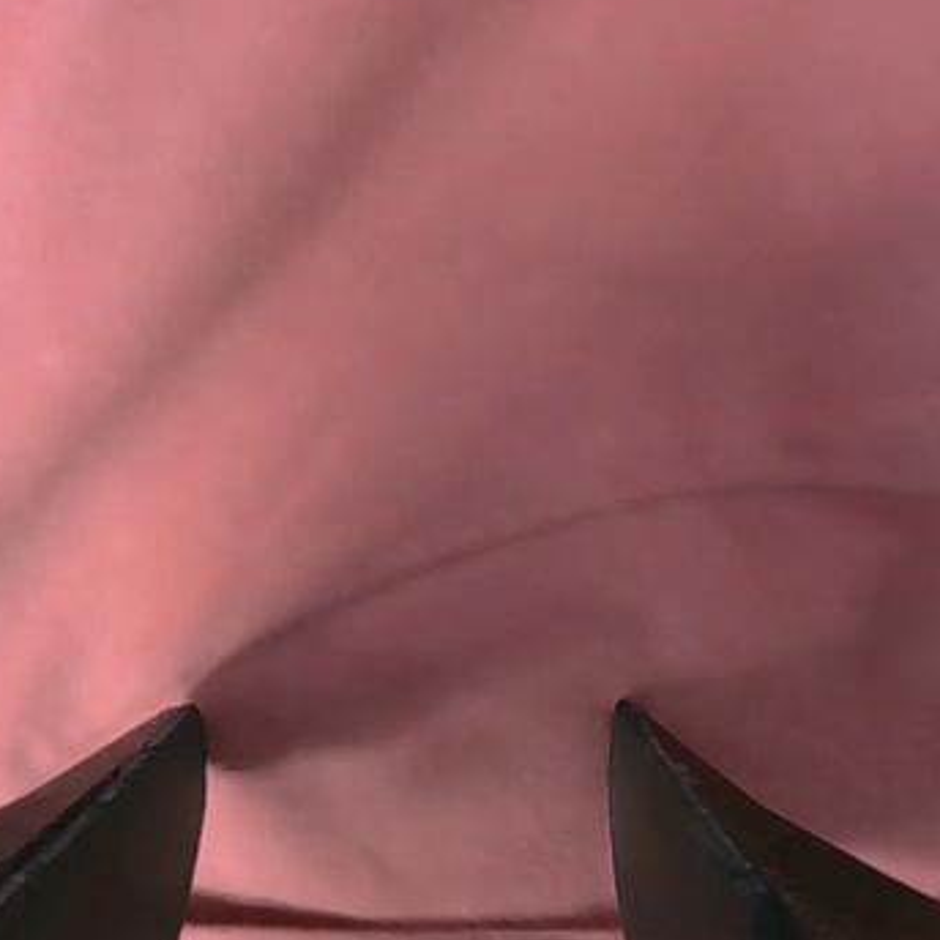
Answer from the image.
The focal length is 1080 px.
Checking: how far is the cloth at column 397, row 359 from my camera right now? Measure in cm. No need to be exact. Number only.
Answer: 13
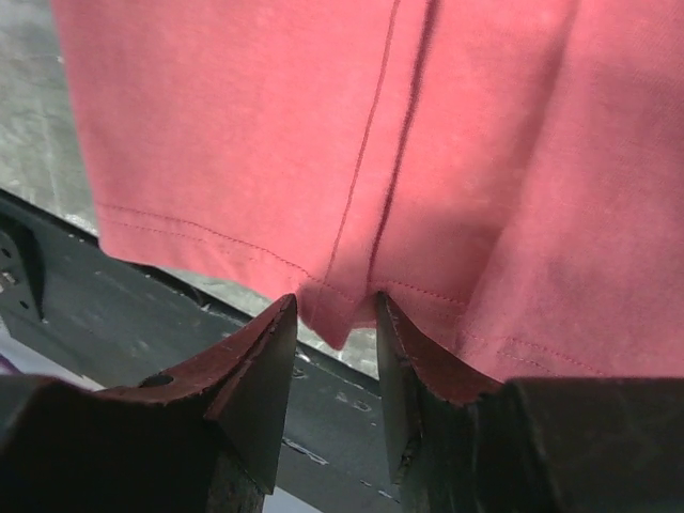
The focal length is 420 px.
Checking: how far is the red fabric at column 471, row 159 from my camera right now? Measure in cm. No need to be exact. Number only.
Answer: 11
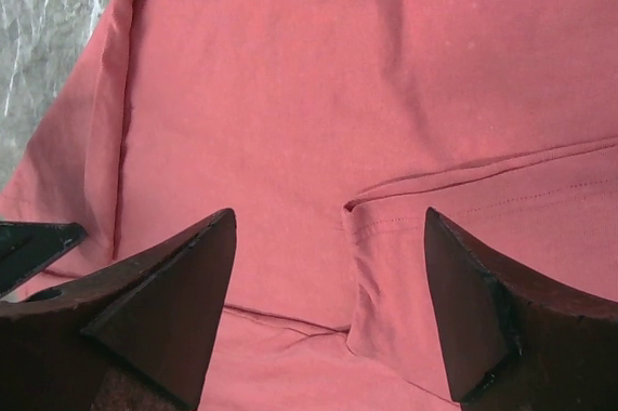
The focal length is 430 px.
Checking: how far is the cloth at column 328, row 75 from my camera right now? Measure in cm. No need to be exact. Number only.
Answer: 24
